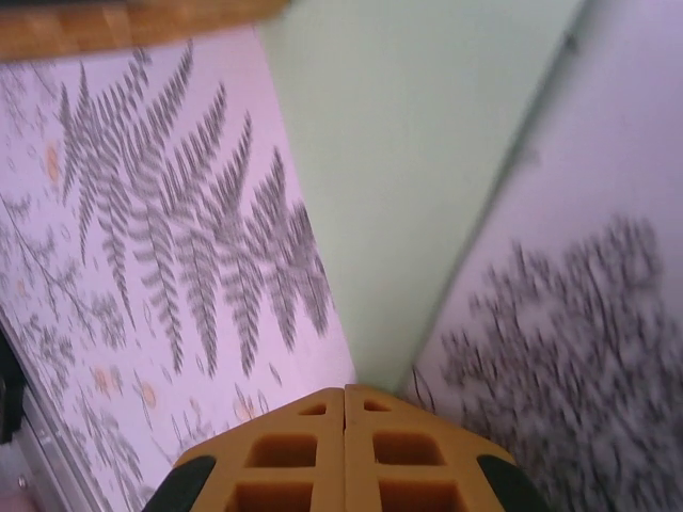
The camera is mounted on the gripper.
**Question:** Work out whether the point at column 480, row 232 or the point at column 280, row 366 is the more distant one. Answer in a sentence.
**Answer:** My answer is the point at column 280, row 366.

**Question:** depth check: the point at column 571, row 264 beyond the point at column 347, row 252?
**Answer:** no

**Question:** i need the depth for the point at column 599, row 254
Answer in a sentence.
**Answer:** It's 2.4 in away.

**Question:** Give an estimate of the distance between the point at column 280, row 366 and the point at column 571, row 264. Tell me briefly.
**Answer:** Close to 2.9 in.

**Question:** What's the camera depth reading for the point at column 553, row 411? Tell me briefly.
**Answer:** Somewhere near 2.7 in.

**Question:** From the point at column 90, row 296, how far is the point at column 480, row 232? Tell me briefly.
**Answer:** Roughly 6.6 in in a straight line.

**Question:** How long would a straight line from the point at column 553, row 411 to the point at column 599, row 254 be? Tell me briefly.
**Answer:** About 1.1 in, straight-line.

